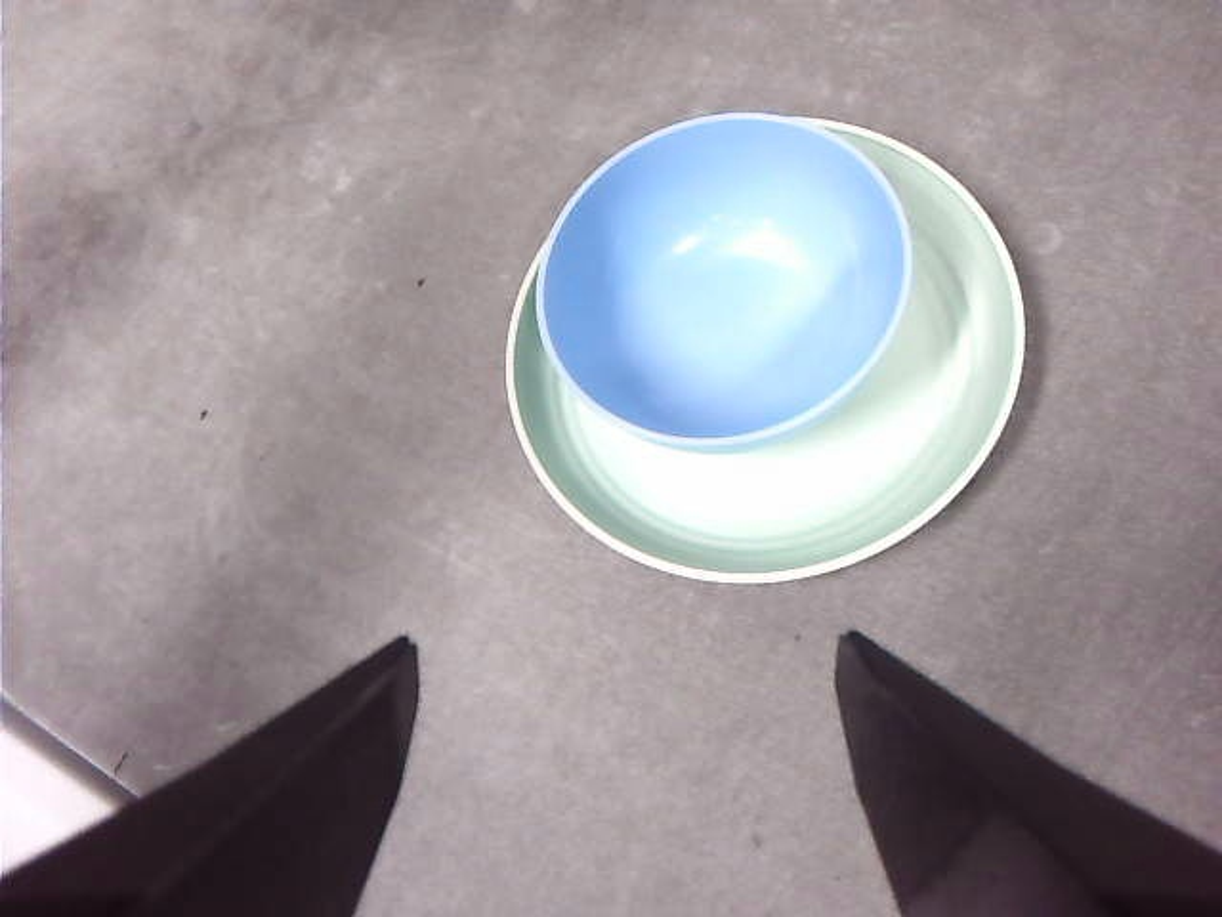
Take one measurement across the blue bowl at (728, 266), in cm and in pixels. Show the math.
Real size ≈ 13.6 cm
Opposite edges: (598, 406), (854, 149)
Apparent size = √((854 - 598)² + (406 - 149)²) = 363 px
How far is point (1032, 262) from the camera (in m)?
0.349
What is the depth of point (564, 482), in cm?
34.9
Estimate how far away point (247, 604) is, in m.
0.377
